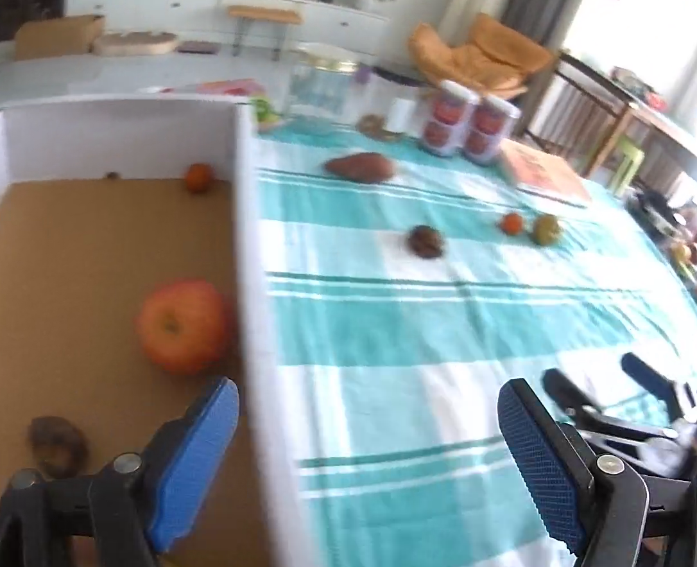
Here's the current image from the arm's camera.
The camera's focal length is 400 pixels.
### Camera distance of the red apple at (183, 325), in millimetres?
251

### Say the depth of the dark fruit at (58, 440). Use millimetres.
185

### what is distance between the small orange at (199, 177) and the dark fruit at (58, 440)
Use millimetres.
297

### Tell me how far into the scene point (218, 30) sits, measured from the camera. Use millimetres.
2191

### closer to camera: point (77, 58) or the small orange at (199, 177)?
small orange at (199, 177)

### Check whether point (156, 112) lies at a greater depth than point (198, 480). Reply YES or NO.
YES

